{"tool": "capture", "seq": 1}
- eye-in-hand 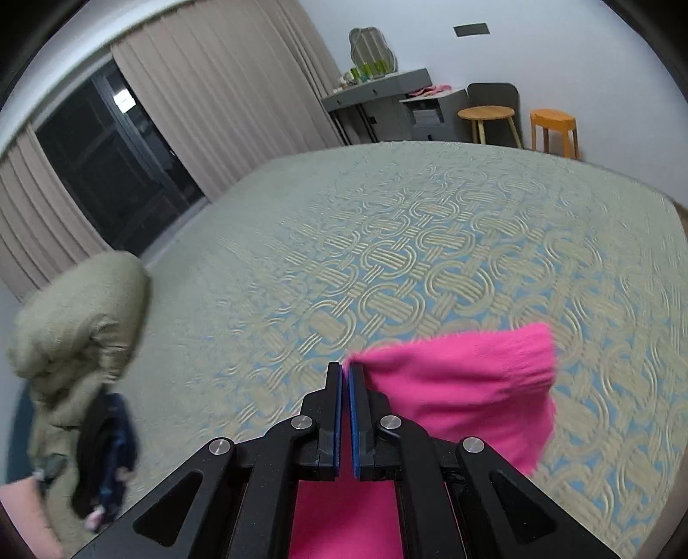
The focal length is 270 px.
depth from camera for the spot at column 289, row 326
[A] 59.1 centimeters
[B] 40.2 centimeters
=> B
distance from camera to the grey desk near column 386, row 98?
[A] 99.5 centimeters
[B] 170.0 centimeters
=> B
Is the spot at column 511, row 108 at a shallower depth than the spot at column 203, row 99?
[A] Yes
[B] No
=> A
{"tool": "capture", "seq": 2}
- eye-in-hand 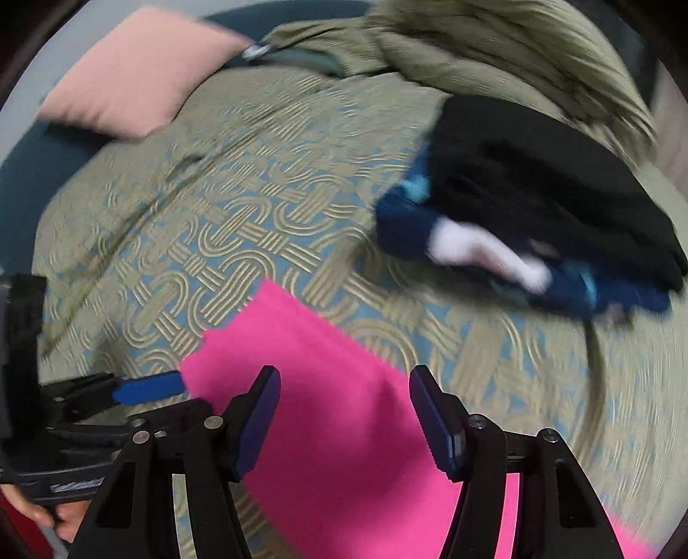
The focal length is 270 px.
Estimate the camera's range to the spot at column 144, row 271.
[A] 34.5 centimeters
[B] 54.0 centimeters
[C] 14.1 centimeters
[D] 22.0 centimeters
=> D
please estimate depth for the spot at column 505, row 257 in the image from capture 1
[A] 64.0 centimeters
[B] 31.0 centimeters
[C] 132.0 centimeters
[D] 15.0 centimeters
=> B
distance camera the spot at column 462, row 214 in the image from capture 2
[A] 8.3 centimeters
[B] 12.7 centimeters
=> B
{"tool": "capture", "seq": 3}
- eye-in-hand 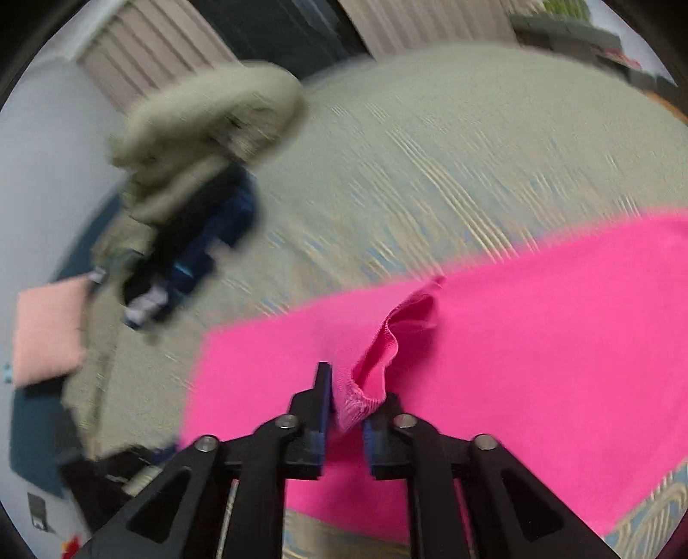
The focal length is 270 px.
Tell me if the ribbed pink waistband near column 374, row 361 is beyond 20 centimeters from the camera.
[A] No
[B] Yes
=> A
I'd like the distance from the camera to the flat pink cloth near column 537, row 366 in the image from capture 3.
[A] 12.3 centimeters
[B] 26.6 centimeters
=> A
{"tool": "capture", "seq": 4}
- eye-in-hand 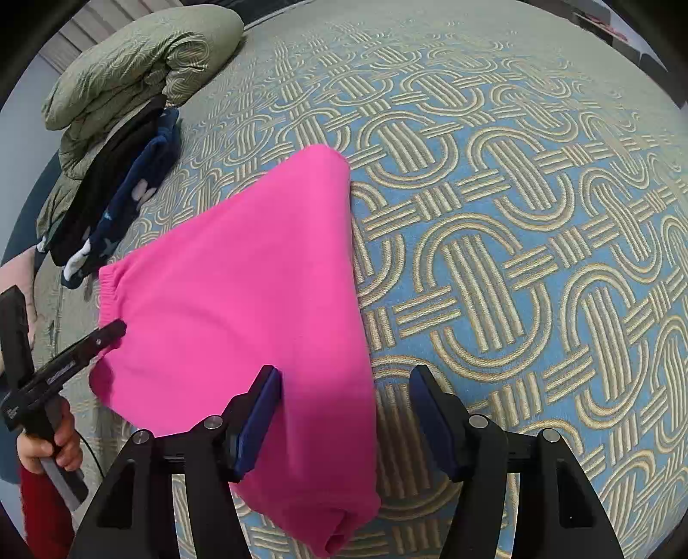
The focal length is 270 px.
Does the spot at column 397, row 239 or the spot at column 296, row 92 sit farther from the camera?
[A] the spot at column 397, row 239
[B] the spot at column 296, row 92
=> B
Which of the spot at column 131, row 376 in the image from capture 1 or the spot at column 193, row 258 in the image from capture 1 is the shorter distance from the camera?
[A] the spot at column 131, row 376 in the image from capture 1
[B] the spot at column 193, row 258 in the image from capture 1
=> A
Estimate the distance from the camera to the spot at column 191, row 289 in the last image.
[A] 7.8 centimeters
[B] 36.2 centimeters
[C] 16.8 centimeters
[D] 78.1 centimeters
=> C
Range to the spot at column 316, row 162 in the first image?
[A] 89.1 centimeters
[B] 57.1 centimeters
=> A
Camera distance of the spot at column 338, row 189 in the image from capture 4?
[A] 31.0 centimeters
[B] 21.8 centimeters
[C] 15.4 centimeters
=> C
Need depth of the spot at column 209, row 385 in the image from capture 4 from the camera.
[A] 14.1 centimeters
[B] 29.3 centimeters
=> A
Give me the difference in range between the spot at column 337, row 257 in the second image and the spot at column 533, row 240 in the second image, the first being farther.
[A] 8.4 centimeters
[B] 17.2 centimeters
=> A
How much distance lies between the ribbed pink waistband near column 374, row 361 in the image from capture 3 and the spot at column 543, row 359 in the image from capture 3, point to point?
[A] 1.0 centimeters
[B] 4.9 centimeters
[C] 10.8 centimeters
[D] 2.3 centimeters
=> C
